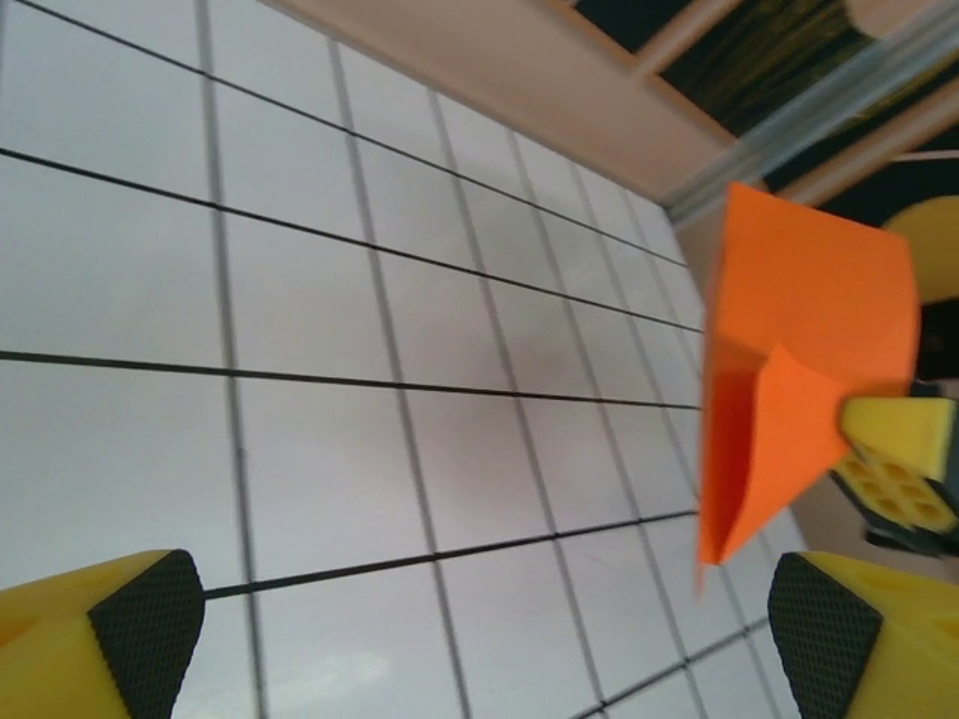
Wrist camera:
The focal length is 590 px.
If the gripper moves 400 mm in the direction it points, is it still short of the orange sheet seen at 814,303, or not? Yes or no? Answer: No.
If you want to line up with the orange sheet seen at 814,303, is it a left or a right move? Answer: Pretty sure it's right.
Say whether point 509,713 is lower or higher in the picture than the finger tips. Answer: Point 509,713 is lower in the picture.
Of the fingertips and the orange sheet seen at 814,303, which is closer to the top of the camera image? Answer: The orange sheet seen at 814,303 is closer to the top edge than the fingertips.
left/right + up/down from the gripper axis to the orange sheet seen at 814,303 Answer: You'd move 149 mm to the right and 21 mm down.
